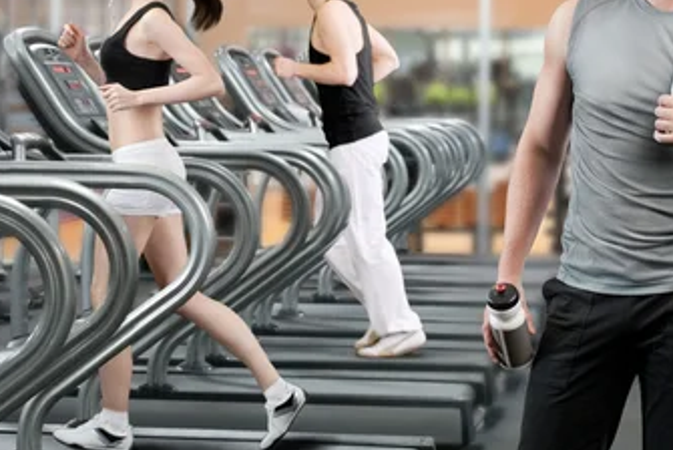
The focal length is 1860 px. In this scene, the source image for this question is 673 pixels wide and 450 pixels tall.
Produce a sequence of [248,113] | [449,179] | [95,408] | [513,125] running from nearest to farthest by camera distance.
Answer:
[95,408] < [248,113] < [449,179] < [513,125]

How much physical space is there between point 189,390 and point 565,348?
2.80 m

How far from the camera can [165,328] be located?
4.71 m

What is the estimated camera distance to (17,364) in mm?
3331

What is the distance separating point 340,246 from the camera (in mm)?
6277

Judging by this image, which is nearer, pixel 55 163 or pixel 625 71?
pixel 625 71

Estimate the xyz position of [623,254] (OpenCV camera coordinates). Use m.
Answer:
(0.41, 0.04, 2.65)

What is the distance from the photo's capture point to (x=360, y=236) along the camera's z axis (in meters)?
6.00

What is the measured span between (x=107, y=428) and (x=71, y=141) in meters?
0.95

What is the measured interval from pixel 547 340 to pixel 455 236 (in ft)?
31.5

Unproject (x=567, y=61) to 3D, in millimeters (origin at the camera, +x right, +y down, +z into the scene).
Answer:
(338, -240, 2709)

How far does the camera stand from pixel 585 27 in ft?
8.80

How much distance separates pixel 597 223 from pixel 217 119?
490 centimetres

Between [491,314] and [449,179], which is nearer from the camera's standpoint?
[491,314]

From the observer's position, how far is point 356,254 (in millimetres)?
6046

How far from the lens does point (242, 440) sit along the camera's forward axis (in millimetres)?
4589

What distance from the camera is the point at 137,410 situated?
5277 mm

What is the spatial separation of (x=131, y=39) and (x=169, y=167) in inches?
13.1

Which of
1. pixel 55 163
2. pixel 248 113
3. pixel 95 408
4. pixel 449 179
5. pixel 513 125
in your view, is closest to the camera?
pixel 55 163

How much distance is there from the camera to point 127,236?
3.41 metres

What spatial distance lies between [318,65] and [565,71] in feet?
10.8

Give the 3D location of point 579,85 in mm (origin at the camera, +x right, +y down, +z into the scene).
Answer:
(352, -202, 2676)

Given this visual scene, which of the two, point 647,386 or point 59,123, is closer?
point 647,386
